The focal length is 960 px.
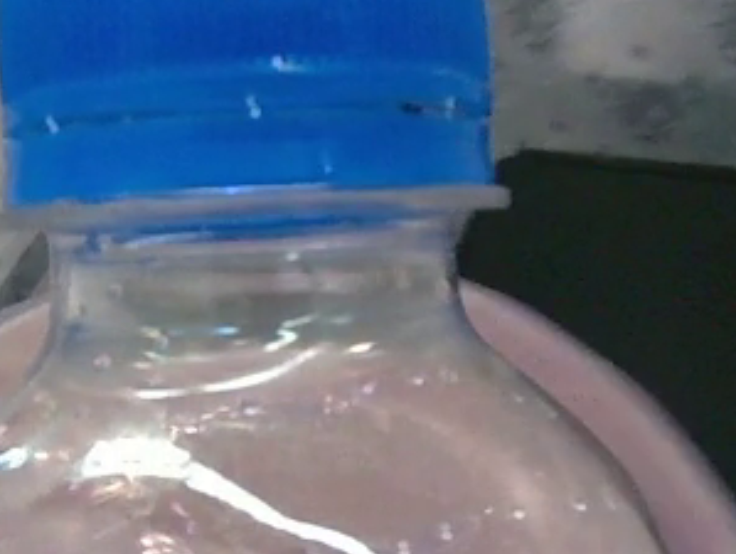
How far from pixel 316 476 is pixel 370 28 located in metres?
0.033

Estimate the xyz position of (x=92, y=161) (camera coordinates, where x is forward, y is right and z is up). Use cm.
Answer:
(6.9, -2.0, 0.8)

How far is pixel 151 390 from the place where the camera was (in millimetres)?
75

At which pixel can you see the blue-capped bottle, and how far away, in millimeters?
(247, 550), 67 millimeters

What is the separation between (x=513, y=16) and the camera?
1.861 feet

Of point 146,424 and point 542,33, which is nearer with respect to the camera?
point 146,424

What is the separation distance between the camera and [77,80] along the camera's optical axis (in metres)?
0.069

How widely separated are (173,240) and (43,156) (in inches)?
0.45

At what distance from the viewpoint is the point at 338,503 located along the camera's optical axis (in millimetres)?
70

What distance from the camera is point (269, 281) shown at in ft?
0.248

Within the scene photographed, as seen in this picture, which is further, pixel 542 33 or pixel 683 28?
pixel 542 33

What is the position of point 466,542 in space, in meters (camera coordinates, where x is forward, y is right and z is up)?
(0.070, 0.007, -0.020)

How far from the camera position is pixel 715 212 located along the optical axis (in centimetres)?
48.6

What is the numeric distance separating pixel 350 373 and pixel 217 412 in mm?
11

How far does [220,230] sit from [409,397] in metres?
0.020

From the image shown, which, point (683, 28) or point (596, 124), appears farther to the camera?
point (596, 124)

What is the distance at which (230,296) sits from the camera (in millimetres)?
76

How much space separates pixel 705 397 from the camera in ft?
1.409
